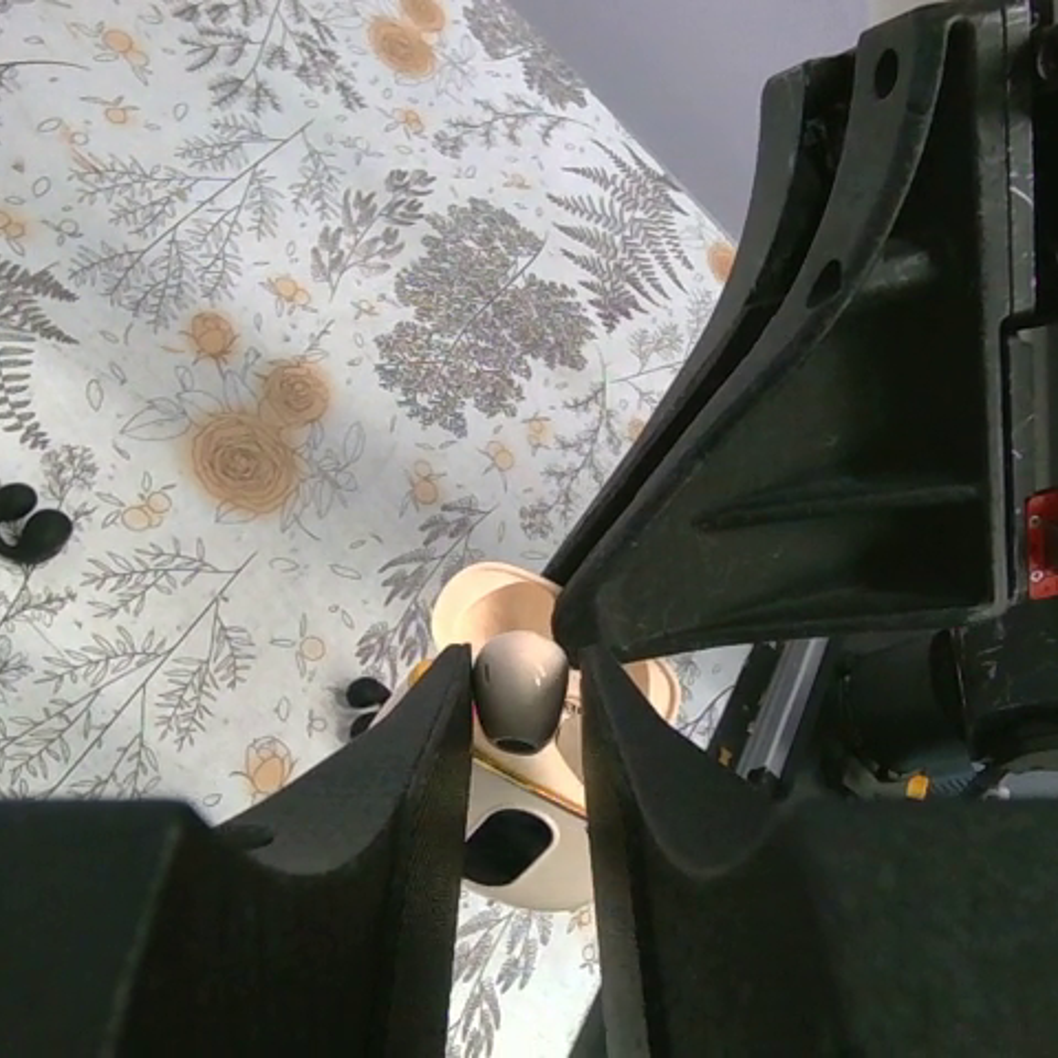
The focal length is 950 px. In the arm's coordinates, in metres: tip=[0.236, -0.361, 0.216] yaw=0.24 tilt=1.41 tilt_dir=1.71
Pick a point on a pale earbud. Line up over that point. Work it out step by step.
Pale earbud: at (521, 666)
Going straight down, the gripper lands at: (188, 857)
Gap right in the picture ≈ -0.003 m
Gap up in the picture ≈ -0.004 m
Picture right, in the arm's axes = (cos(yaw), sin(yaw)) = (cos(0.24), sin(0.24)) = (0.971, 0.238)
Picture up, in the arm's axes = (-sin(yaw), cos(yaw)) = (-0.238, 0.971)
Move = gap right × picture right + gap up × picture up = -0.003 × (0.971, 0.238) + (-0.004) × (-0.238, 0.971) = (-0.002, -0.005) m
Goal = tip + move = (0.236, -0.361) + (-0.002, -0.005) = (0.234, -0.366) m
Distance to move = √((-0.002)² + (-0.005)²) = 0.005 m
Lined up before the move (within 0.02 m)? 0.005 < 0.02, so yes
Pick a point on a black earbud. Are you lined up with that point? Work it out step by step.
Black earbud: at (40, 538)
Going straight down, the gripper lands at: (188, 857)
Gap right in the picture ≈ -0.065 m
Gap up in the picture ≈ 0.090 m
Picture right, in the arm's axes = (cos(yaw), sin(yaw)) = (cos(0.24), sin(0.24)) = (0.971, 0.238)
Picture up, in the arm's axes = (-sin(yaw), cos(yaw)) = (-0.238, 0.971)
Move = gap right × picture right + gap up × picture up = -0.065 × (0.971, 0.238) + 0.090 × (-0.238, 0.971) = (-0.085, 0.072) m
Goal = tip + move = (0.236, -0.361) + (-0.085, 0.072) = (0.151, -0.289) m
Distance to move = √((-0.085)² + 0.072²) = 0.111 m
Lined up (within 0.02 m)? 0.111 ≥ 0.02, so no
